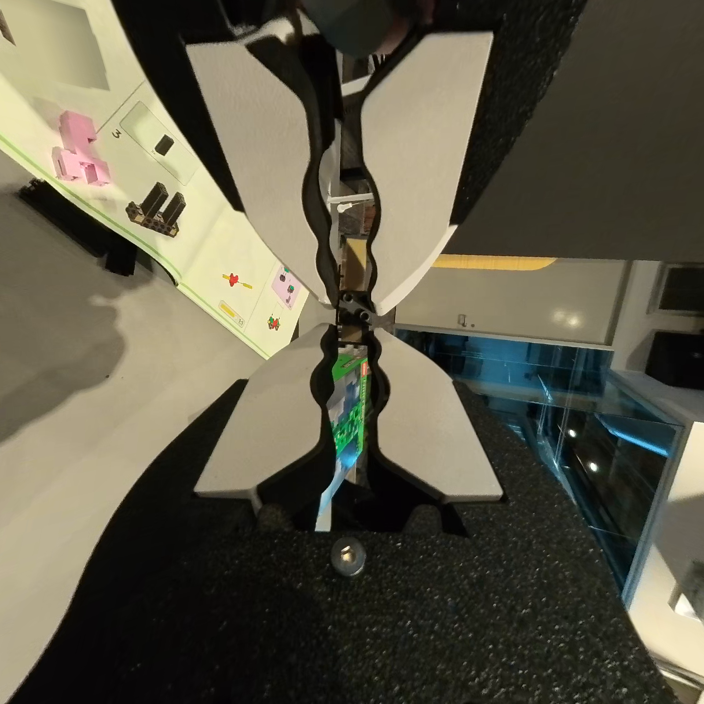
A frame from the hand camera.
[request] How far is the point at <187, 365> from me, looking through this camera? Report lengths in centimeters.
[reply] About 30.2 cm.
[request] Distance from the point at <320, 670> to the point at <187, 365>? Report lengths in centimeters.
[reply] About 31.2 cm.
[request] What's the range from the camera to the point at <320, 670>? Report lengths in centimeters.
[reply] About 3.8 cm.
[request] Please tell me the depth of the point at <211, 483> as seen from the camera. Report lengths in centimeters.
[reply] About 6.4 cm.
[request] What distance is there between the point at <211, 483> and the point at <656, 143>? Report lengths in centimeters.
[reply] About 56.2 cm.
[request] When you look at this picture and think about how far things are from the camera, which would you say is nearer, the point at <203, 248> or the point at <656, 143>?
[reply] The point at <203, 248>.
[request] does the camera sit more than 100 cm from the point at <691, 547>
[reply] Yes.
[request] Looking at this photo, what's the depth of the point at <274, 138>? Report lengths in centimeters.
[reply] About 7.8 cm.
